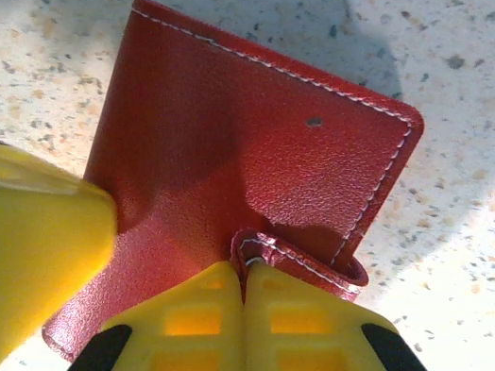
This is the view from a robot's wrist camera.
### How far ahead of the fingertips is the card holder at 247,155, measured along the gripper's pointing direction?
Around 10 mm forward.

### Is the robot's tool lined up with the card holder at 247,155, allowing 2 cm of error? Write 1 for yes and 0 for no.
0

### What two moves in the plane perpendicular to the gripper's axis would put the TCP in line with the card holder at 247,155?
It's 1 mm right and 32 mm up.

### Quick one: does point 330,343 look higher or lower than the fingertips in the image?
Point 330,343 is lower in the image.

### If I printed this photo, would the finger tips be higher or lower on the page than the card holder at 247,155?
The finger tips are lower in the photo.

